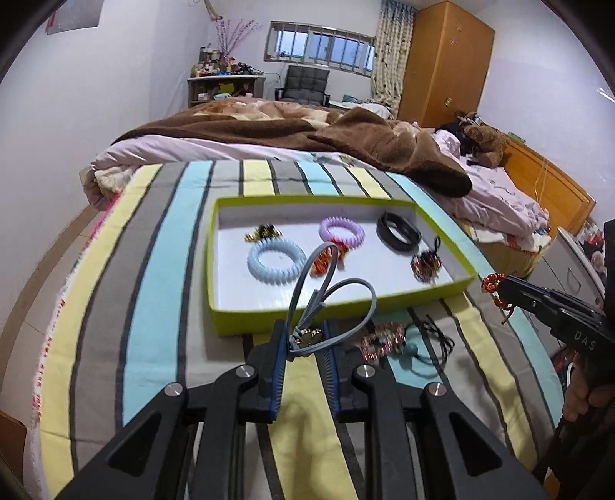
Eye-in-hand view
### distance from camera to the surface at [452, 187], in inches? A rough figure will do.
Approx. 23 in

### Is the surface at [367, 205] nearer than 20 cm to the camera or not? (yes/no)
No

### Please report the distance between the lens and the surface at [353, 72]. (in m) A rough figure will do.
Approx. 1.96 m

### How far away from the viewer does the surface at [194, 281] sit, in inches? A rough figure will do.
Approx. 8 in

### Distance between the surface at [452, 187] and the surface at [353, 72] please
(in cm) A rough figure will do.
Approx. 239 cm

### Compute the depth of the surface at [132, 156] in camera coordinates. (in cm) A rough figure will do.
Approx. 46 cm

